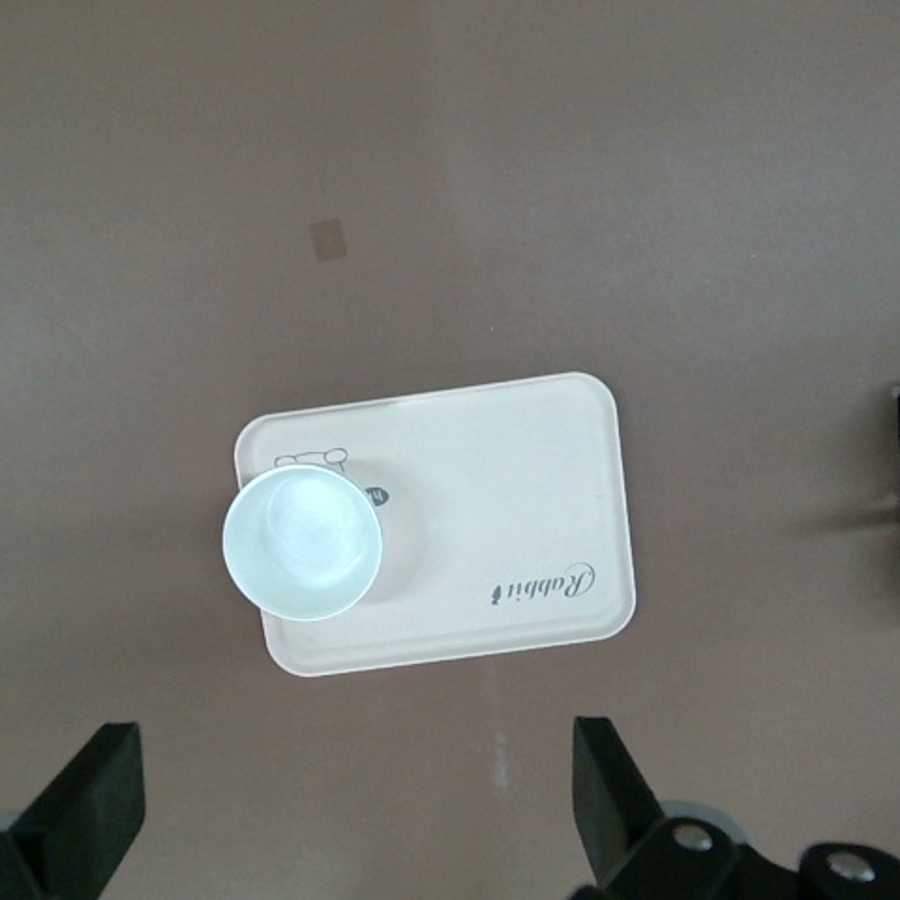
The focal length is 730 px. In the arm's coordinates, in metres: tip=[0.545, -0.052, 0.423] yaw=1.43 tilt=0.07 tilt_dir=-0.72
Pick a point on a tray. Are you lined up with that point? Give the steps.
Tray: pixel (524, 479)
Spot straight below the gripper: (415, 458)
Offset right in the image ≈ 0.087 m
Offset up in the image ≈ -0.018 m
Image right, in the arm's axes = (cos(yaw), sin(yaw)) = (cos(1.43), sin(1.43)) = (0.140, 0.990)
Image up, in the arm's axes = (-sin(yaw), cos(yaw)) = (-0.990, 0.140)
Move = offset right × image right + offset up × image up = 0.087 × (0.140, 0.990) + (-0.018) × (-0.990, 0.140) = (0.030, 0.084) m
New position = tip + move = (0.545, -0.052) + (0.030, 0.084) = (0.575, 0.032) m
Length of the move = √(0.030² + 0.084²) = 0.089 m
Lined up (within 0.02 m)? 0.089 ≥ 0.02, so no
